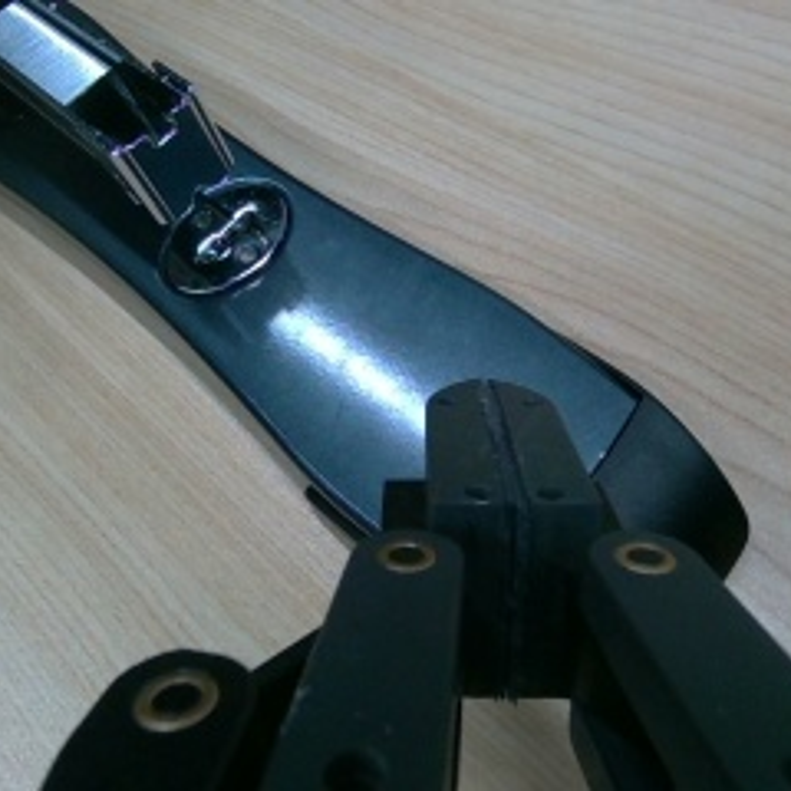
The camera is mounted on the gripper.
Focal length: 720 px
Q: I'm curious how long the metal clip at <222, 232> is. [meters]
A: 0.028 meters
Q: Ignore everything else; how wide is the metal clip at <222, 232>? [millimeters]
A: 19 millimeters
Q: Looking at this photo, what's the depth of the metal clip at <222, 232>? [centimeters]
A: 13.9 centimeters
